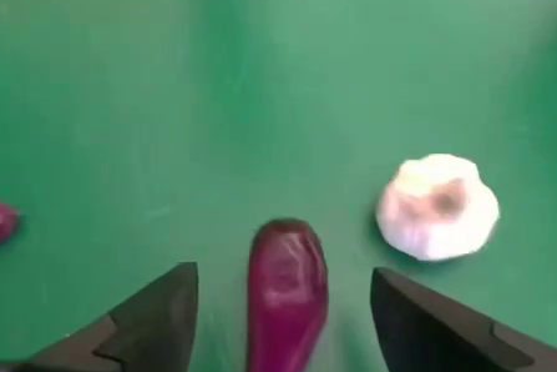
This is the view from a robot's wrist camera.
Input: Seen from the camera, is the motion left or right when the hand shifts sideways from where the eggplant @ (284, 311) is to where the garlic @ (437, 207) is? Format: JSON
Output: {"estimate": "right"}
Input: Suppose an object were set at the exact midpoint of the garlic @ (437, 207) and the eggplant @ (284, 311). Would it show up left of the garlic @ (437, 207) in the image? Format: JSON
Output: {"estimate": "yes"}
